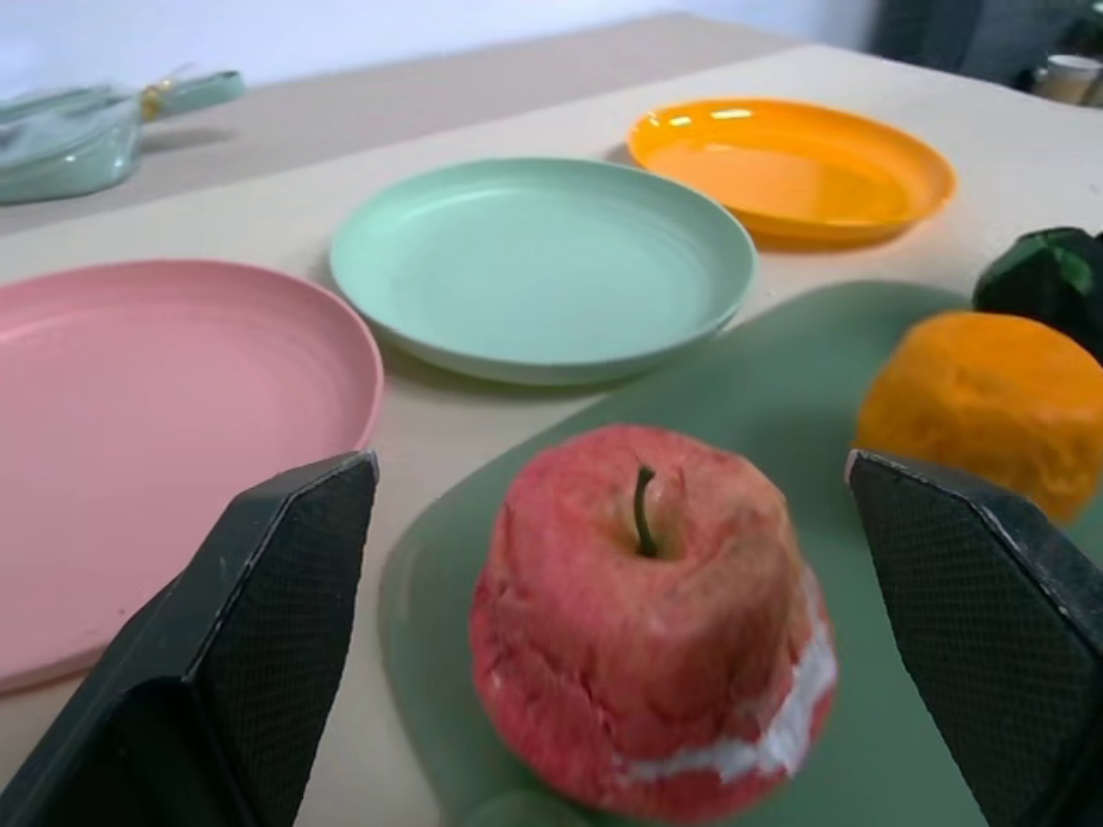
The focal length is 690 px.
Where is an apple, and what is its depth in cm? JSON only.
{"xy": [647, 622], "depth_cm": 11.2}
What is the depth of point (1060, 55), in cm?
102.1
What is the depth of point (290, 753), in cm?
7.0
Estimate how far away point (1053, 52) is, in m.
1.038
